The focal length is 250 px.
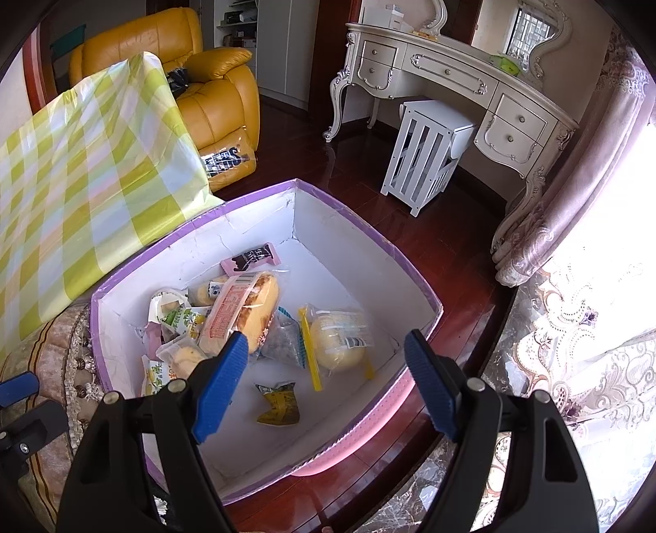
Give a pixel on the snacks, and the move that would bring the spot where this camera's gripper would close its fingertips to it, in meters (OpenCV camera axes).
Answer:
(246, 312), offset (-0.082, 0.006, 0.116)

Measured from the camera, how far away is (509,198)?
1231 mm

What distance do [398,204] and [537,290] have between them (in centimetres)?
81.4

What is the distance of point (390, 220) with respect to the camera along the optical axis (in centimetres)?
112.8

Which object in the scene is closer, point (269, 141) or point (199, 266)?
point (199, 266)

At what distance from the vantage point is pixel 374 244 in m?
0.281

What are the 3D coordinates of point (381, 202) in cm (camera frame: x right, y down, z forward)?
(26.8, -33.3, 118.8)

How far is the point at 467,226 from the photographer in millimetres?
1187

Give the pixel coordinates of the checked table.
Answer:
(82,164)

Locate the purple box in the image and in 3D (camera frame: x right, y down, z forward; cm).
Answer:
(349, 217), at (2.6, -6.1, 29.1)

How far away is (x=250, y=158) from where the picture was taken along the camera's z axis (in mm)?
1013

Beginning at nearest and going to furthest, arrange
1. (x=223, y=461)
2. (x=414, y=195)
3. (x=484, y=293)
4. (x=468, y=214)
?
(x=223, y=461)
(x=484, y=293)
(x=414, y=195)
(x=468, y=214)

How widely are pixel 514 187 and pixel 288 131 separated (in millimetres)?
1502

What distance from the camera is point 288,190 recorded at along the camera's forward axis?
1.023 feet

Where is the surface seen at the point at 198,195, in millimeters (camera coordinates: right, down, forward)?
(-140, -82, 242)

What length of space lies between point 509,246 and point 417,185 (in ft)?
1.643

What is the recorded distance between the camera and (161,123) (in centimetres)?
24.2

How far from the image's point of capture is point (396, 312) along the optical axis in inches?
11.68

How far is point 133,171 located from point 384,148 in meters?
1.567

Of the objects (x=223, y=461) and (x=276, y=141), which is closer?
(x=223, y=461)
